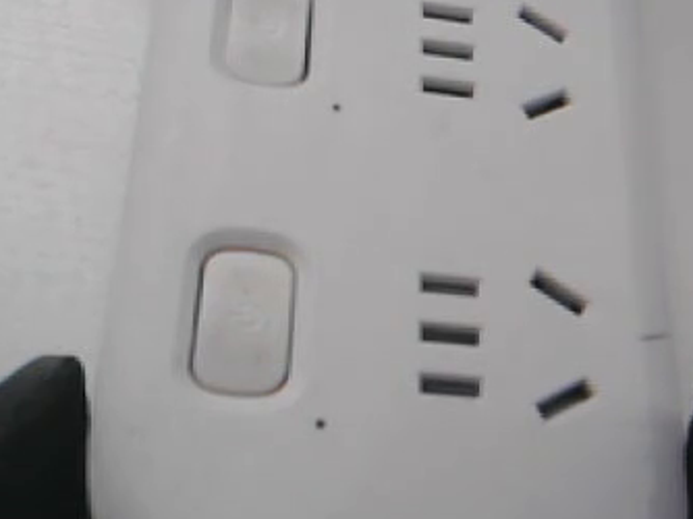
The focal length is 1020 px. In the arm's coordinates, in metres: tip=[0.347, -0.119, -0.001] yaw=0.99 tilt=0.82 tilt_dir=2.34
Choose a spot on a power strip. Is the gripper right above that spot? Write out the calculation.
Power strip: at (393, 517)
Where the gripper would land: (400, 473)
Error right in the picture ≈ -0.003 m
Error up in the picture ≈ -0.007 m
Picture right, in the arm's axes = (cos(yaw), sin(yaw)) = (cos(0.99), sin(0.99)) = (0.549, 0.836)
Picture up, in the arm's axes = (-sin(yaw), cos(yaw)) = (-0.836, 0.549)
Move = error right × picture right + error up × picture up = -0.003 × (0.549, 0.836) + (-0.007) × (-0.836, 0.549) = (0.004, -0.006) m
Goal = tip + move = (0.347, -0.119) + (0.004, -0.006) = (0.351, -0.125) m
Distance to move = √(0.004² + (-0.006)²) = 0.007 m
Lined up (within 0.02 m)? 0.007 < 0.02, so yes
